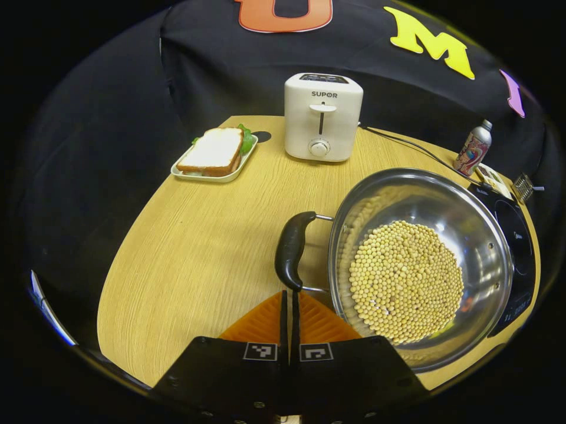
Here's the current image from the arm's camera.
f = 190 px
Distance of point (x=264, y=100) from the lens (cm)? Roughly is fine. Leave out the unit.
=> 46
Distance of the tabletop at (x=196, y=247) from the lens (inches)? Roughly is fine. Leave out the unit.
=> 9
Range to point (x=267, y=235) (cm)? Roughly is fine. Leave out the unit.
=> 24
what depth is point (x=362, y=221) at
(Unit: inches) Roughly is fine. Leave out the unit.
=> 8
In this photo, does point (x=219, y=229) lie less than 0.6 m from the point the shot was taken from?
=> Yes.
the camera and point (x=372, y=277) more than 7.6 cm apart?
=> Yes.
